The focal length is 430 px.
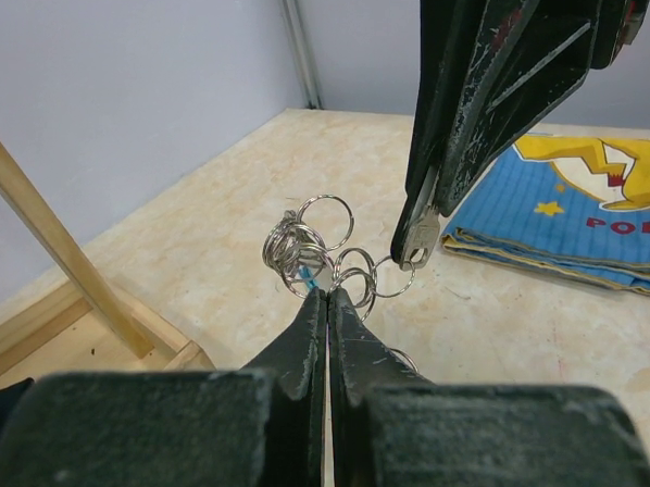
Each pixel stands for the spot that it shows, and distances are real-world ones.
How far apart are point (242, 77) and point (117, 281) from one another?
0.45 m

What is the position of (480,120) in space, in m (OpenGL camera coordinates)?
(0.050, 0.040, -0.136)

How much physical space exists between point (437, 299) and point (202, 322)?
0.767 feet

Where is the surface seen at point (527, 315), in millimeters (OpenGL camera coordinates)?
(169, -60, -351)

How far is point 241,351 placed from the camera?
39.1 cm

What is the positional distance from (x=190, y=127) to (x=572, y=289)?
0.61 metres

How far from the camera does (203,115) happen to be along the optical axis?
0.73m

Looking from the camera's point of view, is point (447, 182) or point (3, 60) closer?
point (447, 182)

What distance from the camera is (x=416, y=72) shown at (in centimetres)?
74.2

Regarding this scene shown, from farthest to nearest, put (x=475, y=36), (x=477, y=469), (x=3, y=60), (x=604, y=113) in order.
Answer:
(x=604, y=113) > (x=3, y=60) > (x=475, y=36) > (x=477, y=469)

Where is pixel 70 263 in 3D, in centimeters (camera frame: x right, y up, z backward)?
(-20.0, -1.6, -33.1)

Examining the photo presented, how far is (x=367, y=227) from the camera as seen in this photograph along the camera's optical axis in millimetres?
495

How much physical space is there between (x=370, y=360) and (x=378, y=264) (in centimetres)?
35.5

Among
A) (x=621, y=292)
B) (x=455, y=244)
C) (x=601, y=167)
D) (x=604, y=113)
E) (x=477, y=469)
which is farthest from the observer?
(x=604, y=113)

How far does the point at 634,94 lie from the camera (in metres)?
0.57

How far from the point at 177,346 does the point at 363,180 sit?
0.34 metres

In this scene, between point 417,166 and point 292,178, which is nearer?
point 417,166

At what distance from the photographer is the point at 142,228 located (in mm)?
614

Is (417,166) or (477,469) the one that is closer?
(477,469)

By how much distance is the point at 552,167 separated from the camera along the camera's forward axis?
1.571 ft

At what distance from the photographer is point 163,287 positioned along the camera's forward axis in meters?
0.49

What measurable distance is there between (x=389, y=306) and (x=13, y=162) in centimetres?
31.3

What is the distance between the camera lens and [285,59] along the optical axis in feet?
2.77
